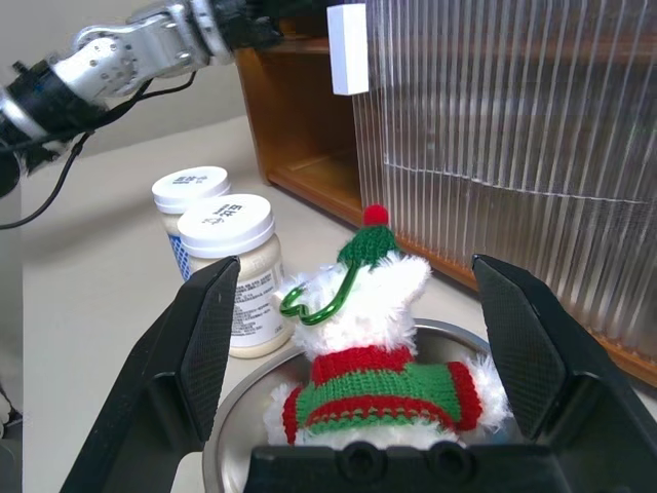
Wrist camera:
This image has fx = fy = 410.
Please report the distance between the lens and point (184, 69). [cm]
34.8 cm
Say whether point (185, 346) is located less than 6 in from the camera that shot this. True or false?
true
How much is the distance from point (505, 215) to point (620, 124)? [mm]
79 mm
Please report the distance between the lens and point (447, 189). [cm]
27.5 cm
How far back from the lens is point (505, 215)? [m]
0.248 m
